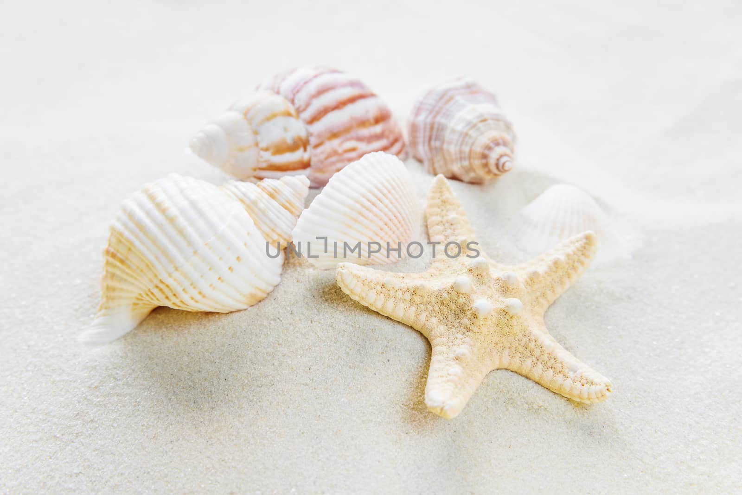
Please tell me the depth of the starfish as seen from the camera. Report lengths in cm. Just the number.
13.0
Tell me the distance from the viewpoint to the seashell seen at (x=194, y=249). Report lengths in cm. Just the number.
13.1
What's the distance from my viewpoint to the pink spiral shell seen at (x=462, y=132) in cm? Just the number.
17.6
Between the seashell seen at (x=194, y=249) and the pink spiral shell seen at (x=462, y=132), what's the distance in cm? Just the number.
8.7
Find the distance between the starfish seen at (x=481, y=310) and pixel (x=294, y=306). Report lengths in cm. Just the number.
4.4
